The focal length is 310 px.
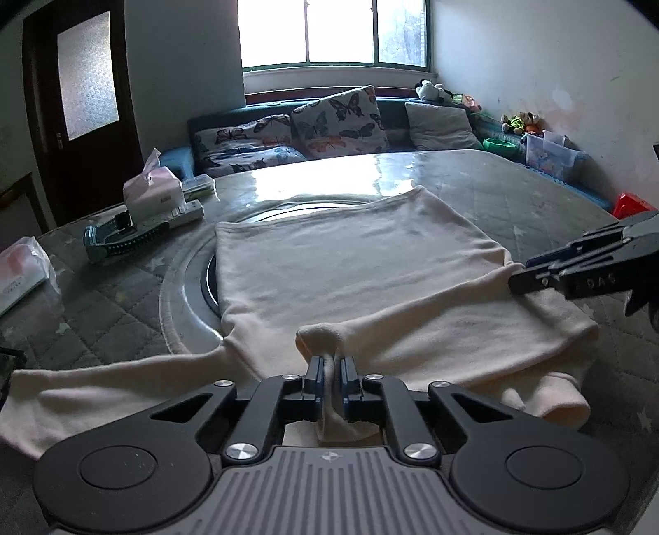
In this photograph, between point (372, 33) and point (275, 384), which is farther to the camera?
point (372, 33)

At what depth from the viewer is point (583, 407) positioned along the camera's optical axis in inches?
4.70

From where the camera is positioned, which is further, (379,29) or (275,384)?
(379,29)

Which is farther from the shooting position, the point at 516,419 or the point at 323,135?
the point at 323,135

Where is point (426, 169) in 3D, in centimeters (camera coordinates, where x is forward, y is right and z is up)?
(54.1, 18.3, 23.1)

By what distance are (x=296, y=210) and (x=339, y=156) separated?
159.4 centimetres

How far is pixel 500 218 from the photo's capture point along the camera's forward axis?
372mm

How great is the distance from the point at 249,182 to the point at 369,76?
8.828 ft

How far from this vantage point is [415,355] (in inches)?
7.25

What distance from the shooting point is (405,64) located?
2.55 metres

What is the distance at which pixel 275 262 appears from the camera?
298mm

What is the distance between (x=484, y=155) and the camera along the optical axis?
26.34 inches

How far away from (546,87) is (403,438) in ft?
8.89

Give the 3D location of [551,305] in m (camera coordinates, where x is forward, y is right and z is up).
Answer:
(0.209, 0.184, -0.013)

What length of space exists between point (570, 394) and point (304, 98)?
8.152ft

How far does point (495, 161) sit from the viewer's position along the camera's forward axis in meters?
0.63

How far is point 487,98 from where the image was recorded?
214.9 cm
